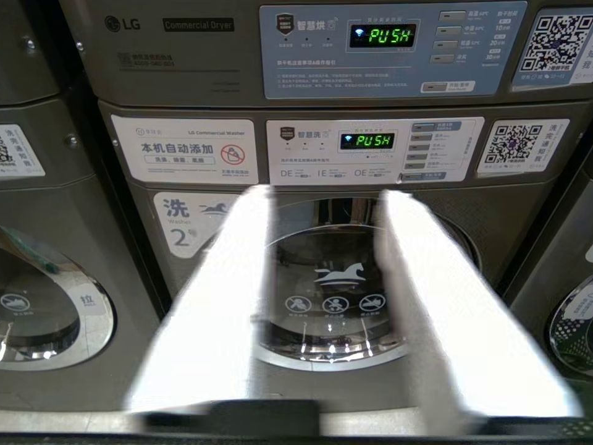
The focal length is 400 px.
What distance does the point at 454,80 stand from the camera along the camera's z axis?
1.581 ft

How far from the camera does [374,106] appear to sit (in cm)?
50.1

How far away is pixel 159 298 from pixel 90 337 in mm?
182

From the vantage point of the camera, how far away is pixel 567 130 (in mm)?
548

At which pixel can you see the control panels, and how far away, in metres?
(388, 49), 0.452 metres

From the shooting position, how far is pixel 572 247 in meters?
0.690

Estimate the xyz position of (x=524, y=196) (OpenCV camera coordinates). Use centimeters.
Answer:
(35.3, -4.0, 63.1)

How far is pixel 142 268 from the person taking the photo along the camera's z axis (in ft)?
2.584

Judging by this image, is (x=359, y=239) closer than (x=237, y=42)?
No

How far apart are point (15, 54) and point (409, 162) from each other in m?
0.512

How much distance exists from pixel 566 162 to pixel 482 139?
16.2 centimetres

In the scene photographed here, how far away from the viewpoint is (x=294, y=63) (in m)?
0.461

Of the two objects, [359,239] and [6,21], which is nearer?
[6,21]

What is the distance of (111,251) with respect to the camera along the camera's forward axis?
72.3cm

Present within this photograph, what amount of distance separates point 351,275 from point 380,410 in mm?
623

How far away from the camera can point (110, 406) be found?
114.7cm

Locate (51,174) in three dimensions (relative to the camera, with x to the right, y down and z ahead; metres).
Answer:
(-0.360, -0.070, 0.590)

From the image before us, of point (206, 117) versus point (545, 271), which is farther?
point (545, 271)
